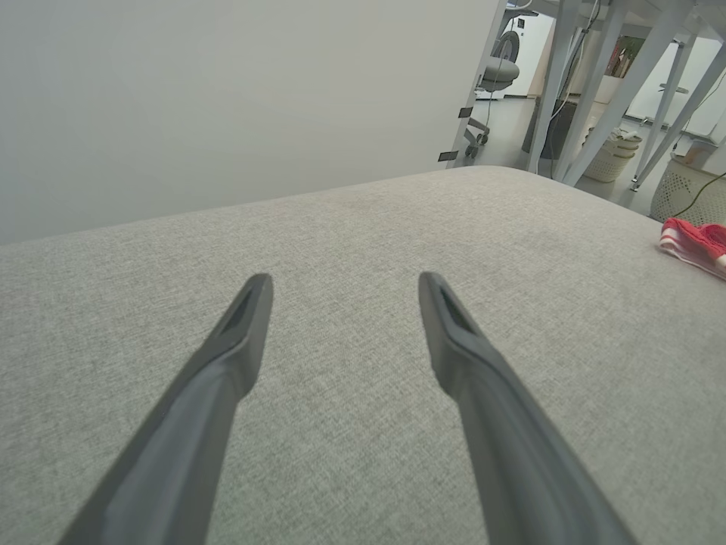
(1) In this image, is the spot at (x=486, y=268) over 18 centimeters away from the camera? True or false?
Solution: True
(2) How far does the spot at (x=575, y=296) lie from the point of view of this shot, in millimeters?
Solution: Roughly 254 millimeters from the viewpoint.
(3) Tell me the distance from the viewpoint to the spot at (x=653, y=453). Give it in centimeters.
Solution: About 16.3 centimeters from the camera.
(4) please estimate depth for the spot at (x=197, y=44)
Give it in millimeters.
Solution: It's about 397 millimeters away.
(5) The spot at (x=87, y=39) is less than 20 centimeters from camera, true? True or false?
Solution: False
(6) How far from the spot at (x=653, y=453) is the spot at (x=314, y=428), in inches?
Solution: It comes to 5.7 inches.
